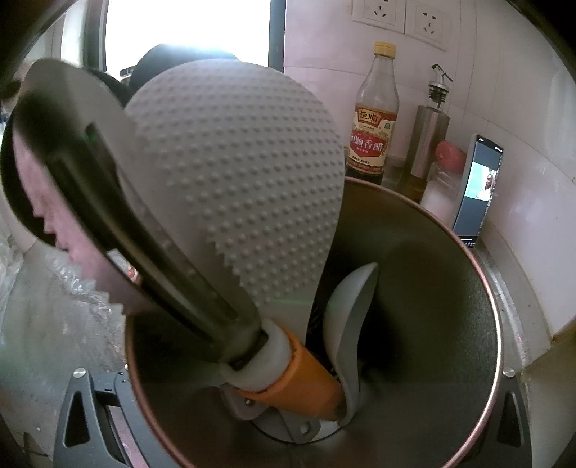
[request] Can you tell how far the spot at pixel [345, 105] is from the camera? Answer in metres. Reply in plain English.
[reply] It's about 0.298 m away.
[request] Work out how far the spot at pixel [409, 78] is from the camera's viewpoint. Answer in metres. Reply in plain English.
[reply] The depth is 0.236 m.
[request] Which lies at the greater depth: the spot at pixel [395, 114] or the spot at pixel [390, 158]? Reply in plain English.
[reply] It's the spot at pixel [390, 158].
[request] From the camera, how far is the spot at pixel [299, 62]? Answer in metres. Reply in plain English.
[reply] 0.252 m from the camera.
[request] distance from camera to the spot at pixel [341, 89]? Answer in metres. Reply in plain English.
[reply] Approximately 0.279 m.
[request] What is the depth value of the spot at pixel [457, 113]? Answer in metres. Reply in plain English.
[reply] It's 0.251 m away.
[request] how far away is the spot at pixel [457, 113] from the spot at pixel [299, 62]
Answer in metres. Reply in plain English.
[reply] Looks like 0.288 m.
